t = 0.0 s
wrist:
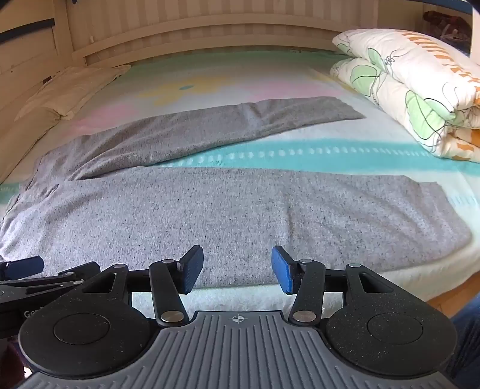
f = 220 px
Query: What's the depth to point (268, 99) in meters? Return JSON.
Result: {"answer_m": 0.541}
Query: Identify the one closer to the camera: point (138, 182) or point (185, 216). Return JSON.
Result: {"answer": "point (185, 216)"}
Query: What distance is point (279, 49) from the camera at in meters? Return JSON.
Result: {"answer_m": 1.089}
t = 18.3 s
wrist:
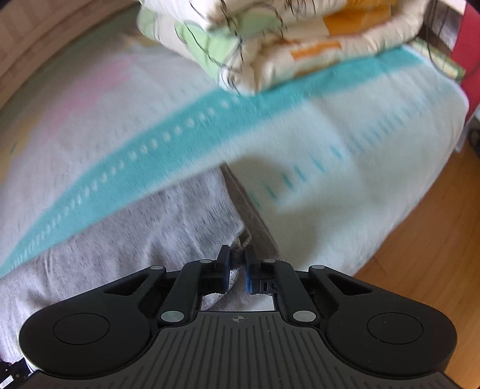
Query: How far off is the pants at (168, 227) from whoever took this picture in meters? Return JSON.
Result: {"answer_m": 0.197}
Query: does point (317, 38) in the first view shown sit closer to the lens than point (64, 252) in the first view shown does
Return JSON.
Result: {"answer": false}
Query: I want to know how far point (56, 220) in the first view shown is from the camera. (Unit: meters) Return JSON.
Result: {"answer_m": 0.260}
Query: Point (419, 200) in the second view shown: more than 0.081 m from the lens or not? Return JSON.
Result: {"answer": true}
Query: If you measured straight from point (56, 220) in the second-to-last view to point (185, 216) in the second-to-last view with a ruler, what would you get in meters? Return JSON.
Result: {"answer_m": 0.220}
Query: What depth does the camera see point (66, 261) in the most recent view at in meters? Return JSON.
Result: {"answer_m": 0.211}
